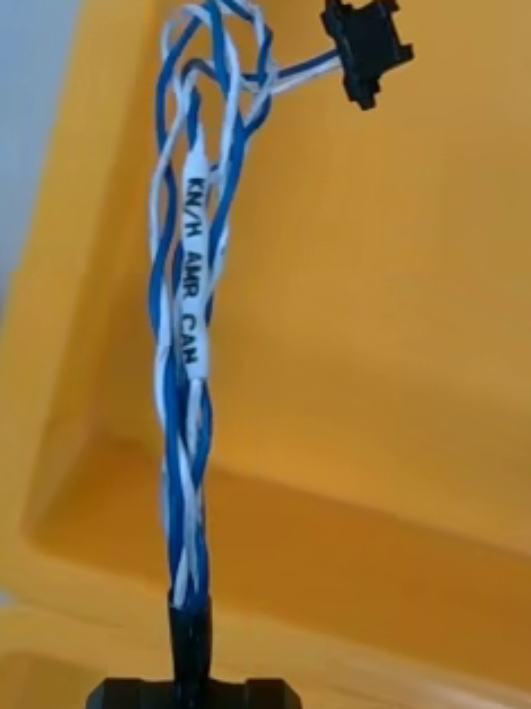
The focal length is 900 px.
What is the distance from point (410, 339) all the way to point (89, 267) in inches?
4.45

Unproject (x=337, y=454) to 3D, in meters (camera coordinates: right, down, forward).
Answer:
(0.023, 0.032, 0.295)

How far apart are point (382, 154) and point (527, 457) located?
0.356 ft

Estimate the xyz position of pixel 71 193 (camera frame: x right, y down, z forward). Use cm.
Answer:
(-4.5, -3.7, 20.1)

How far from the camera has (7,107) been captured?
0.849 ft

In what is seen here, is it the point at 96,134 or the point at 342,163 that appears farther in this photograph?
the point at 342,163

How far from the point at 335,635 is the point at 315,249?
0.357ft

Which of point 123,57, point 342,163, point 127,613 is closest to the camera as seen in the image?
point 123,57

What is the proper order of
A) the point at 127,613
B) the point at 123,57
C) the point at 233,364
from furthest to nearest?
1. the point at 233,364
2. the point at 127,613
3. the point at 123,57

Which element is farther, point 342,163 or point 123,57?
point 342,163

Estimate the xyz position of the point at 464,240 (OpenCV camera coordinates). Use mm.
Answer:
(59, -34, 270)

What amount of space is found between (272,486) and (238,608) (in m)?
0.06

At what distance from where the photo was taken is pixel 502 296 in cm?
27.6

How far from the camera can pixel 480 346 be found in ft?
0.92

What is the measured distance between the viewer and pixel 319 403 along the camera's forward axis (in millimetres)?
288

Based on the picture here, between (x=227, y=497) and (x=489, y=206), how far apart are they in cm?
11.9

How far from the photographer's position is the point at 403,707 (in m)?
0.25

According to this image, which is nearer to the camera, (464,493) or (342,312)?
(342,312)

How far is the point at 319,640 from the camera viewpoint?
0.795ft

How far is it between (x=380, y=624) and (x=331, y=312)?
0.09 metres

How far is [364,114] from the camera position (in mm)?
257

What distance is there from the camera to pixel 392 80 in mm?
254

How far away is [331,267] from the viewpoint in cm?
27.3
